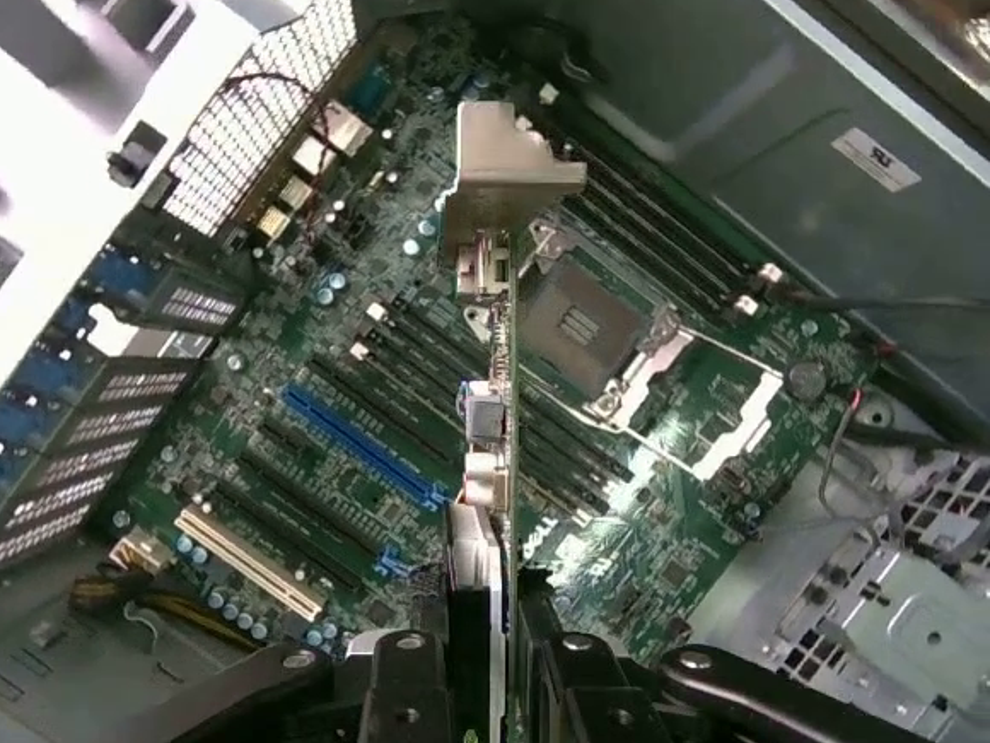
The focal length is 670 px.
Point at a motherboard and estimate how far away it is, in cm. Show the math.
Position in the image: (297, 480)
Endpoints: (239, 243), (711, 586)
Span in the image = sqrt((711 - 239)^2 + (586 - 243)^2) = 583 px
Real span: about 30.2 cm
Distance from the camera = focal length * real span / span in the image = 670 * 30.2 / 583 = 34.7 cm
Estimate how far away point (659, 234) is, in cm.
34.7
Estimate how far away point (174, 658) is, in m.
0.304
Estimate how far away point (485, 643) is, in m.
0.132
